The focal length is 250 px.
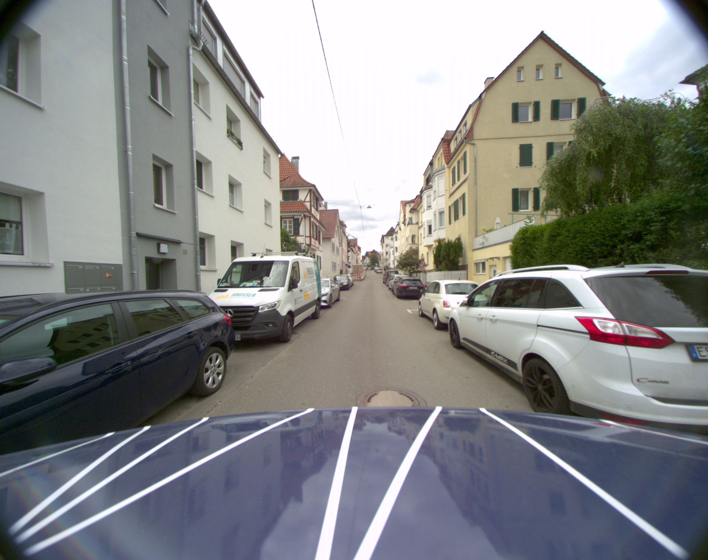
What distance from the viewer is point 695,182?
4.88 meters

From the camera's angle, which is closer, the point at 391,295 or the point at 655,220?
the point at 655,220

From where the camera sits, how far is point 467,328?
4.56 metres

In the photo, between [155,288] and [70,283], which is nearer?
[70,283]

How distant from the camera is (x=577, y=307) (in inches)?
95.7

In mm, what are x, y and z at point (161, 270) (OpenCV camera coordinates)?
(-5638, -352, 7220)

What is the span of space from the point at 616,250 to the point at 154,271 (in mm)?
13222

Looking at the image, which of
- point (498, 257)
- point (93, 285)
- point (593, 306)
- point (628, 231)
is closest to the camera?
point (593, 306)

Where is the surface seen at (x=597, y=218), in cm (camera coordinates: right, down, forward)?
(713, -188, 731)

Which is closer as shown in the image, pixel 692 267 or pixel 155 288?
pixel 692 267

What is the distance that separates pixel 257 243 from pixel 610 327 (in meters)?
12.9

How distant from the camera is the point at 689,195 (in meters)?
4.71

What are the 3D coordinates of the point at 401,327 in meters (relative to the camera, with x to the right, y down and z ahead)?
(1.53, 1.46, 8.22)

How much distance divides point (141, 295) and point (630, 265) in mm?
12559

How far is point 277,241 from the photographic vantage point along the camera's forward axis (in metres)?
15.3

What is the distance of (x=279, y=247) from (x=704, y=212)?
15765 millimetres

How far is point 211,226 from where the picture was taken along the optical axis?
8.94m

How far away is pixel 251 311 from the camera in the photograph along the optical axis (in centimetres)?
530

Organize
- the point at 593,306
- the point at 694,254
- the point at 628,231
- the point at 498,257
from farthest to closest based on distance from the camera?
the point at 498,257, the point at 628,231, the point at 694,254, the point at 593,306

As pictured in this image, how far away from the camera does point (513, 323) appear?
328cm

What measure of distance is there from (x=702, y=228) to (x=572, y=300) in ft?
18.5

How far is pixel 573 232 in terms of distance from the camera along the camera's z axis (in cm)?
795

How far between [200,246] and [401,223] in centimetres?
5640
